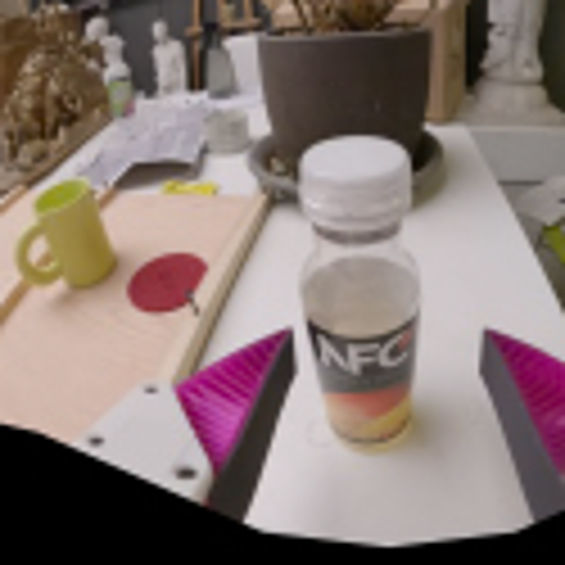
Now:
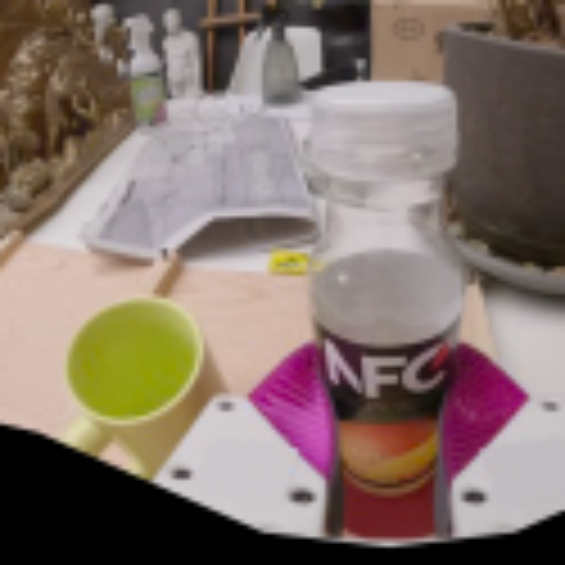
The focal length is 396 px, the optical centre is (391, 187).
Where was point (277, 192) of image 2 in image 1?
[182, 150]
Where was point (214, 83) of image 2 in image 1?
[199, 85]
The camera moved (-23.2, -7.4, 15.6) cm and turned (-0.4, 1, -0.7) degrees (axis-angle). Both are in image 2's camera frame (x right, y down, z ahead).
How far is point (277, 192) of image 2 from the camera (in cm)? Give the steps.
In image 1: (182, 150)
Lens distortion: too large to triangulate
Estimated depth ≈ 43.2 cm
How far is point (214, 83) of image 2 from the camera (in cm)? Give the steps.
In image 1: (199, 85)
Lens distortion: too large to triangulate
Estimated depth ≈ 222.6 cm
